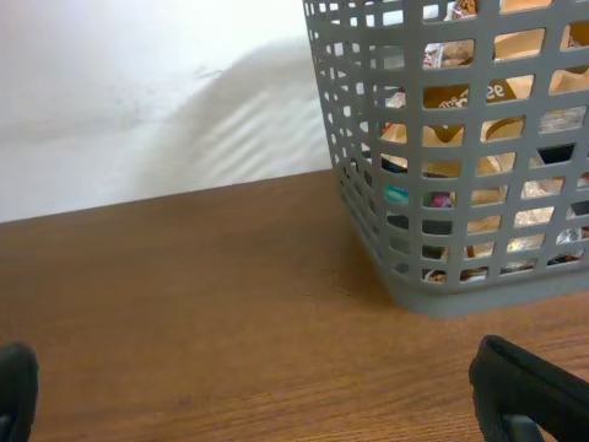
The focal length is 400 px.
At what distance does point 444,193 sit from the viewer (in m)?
0.272

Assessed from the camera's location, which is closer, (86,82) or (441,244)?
(441,244)

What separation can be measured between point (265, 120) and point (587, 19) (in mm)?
431

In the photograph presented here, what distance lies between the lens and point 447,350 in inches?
12.21

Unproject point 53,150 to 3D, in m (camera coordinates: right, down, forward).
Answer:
(-0.357, -0.104, 0.567)

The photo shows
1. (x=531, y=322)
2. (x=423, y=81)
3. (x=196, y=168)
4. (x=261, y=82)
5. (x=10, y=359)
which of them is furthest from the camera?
(x=196, y=168)

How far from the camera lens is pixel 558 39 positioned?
205 mm

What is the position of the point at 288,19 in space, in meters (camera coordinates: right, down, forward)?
(-0.008, -0.268, 0.528)

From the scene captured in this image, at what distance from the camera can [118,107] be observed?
55.1cm

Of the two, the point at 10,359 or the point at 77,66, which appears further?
the point at 77,66

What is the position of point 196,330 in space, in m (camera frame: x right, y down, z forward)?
(-0.088, 0.099, 0.354)

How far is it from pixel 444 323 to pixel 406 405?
0.087m

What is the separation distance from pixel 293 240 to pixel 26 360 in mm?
388

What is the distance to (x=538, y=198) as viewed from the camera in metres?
0.264

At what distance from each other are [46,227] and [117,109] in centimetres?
20.6

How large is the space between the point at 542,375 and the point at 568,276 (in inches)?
12.21

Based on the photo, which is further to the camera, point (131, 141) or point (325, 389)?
point (131, 141)

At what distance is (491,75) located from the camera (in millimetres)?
212

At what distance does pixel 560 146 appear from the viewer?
266 mm

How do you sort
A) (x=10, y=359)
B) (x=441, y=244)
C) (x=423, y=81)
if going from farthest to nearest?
(x=441, y=244) > (x=423, y=81) > (x=10, y=359)

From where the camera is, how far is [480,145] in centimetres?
23.6

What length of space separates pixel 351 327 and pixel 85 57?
0.483 metres

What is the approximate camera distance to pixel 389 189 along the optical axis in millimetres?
296
